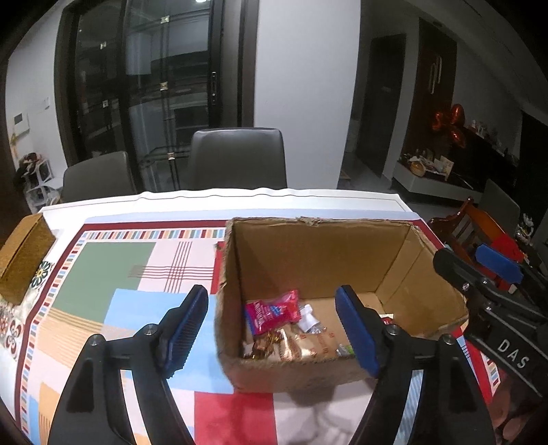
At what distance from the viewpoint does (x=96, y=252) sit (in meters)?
0.354

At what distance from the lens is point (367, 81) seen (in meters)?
2.424

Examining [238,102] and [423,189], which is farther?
[423,189]

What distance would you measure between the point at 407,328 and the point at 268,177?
69.9cm

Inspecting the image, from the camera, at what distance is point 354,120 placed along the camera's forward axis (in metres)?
2.864

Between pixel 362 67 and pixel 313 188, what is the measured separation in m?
2.678

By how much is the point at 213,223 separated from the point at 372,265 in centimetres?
33.4

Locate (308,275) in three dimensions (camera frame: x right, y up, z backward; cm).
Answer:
(4.8, -5.6, -27.1)

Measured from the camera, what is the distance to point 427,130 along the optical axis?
5.732 ft

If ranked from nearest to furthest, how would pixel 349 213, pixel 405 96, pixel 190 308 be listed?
pixel 190 308 < pixel 349 213 < pixel 405 96

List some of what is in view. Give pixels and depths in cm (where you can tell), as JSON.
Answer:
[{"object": "beige wrapped bar", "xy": [308, 343], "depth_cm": 20.6}, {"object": "gold-brown box", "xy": [24, 255]}, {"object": "tablecloth", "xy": [120, 267], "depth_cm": 33.4}, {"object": "pink packet", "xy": [272, 312], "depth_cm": 25.3}, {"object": "open cardboard box", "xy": [308, 253], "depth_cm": 24.7}]

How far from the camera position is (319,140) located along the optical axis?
1.211m

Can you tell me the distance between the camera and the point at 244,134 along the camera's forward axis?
750 mm

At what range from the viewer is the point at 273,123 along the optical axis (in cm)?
112.0

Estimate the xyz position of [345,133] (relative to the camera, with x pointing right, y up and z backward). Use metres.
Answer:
(0.469, 0.634, -1.179)

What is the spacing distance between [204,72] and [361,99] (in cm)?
275.7

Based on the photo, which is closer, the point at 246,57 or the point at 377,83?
the point at 246,57

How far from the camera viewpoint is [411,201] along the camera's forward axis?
6.666 feet
